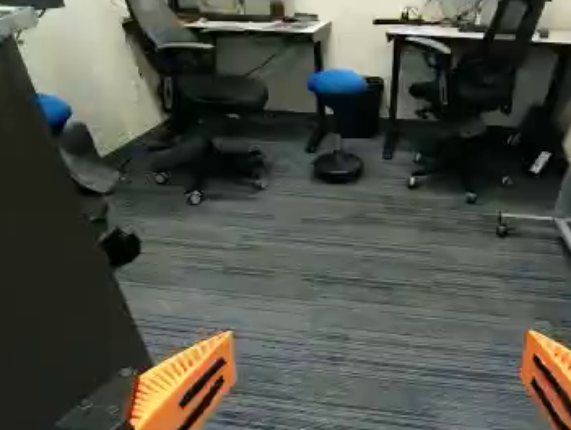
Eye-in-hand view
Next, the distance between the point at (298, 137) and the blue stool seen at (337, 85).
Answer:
1.02 m
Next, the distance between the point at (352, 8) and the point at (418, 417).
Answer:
2.72 m
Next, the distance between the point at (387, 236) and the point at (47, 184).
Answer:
1.42 m
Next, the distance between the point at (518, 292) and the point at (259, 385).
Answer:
1.09 m
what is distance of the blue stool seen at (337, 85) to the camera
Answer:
2.13 m
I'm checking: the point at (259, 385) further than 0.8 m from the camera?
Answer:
yep
